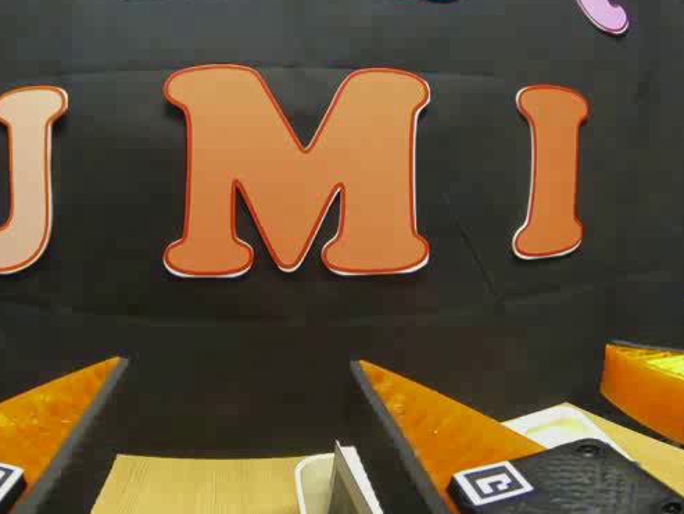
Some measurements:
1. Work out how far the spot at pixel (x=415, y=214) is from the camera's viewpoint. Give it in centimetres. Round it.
Close to 63 cm.
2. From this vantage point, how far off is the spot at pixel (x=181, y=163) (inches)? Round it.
I'd estimate 22 in.
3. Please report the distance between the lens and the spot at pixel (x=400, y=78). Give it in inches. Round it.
Close to 23 in.
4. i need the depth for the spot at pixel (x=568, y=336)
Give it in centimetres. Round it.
76 cm from the camera.
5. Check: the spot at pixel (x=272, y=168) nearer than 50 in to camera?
yes
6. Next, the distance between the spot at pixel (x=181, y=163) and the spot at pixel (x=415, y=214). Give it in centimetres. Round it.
Close to 34 cm.
